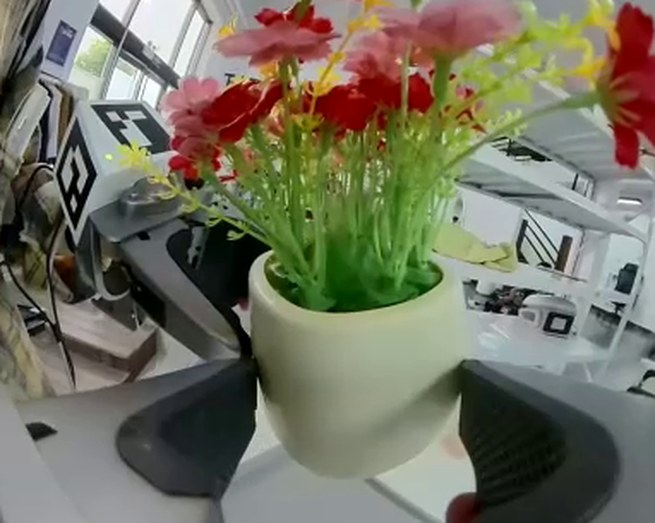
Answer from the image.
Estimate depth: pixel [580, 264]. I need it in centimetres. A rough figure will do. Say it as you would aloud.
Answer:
one hundred fifty-eight centimetres
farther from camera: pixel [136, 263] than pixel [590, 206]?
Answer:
no
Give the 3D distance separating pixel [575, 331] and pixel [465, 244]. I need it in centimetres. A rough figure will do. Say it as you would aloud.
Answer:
one hundred fifty-four centimetres
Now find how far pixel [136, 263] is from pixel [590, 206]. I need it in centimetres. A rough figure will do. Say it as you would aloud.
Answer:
one hundred sixty centimetres
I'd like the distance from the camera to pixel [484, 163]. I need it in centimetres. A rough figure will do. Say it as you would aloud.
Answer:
eighty-four centimetres
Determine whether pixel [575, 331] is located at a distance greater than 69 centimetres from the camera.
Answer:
yes
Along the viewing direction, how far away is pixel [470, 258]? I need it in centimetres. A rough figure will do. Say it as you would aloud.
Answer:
ninety-seven centimetres
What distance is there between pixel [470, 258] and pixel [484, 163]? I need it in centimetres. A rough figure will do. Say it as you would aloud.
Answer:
thirty-eight centimetres
